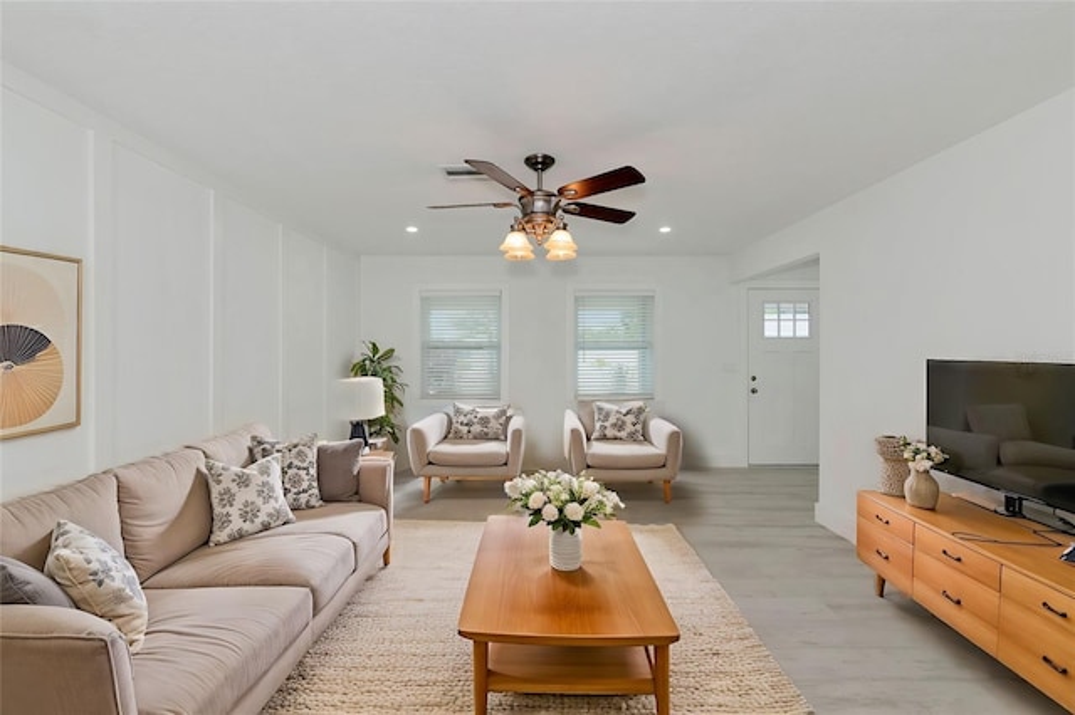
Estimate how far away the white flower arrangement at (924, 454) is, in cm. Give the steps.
Opposite edges: (900, 443), (948, 459)
Actual size: about 25.9 cm
Size in pixels = sqrt((948 - 900)^2 + (459 - 443)^2) = 51 px
Focal length: about 530 px
Depth = focal length * actual size / size in pixels = 530 * 25.9 / 51 = 269.2 cm
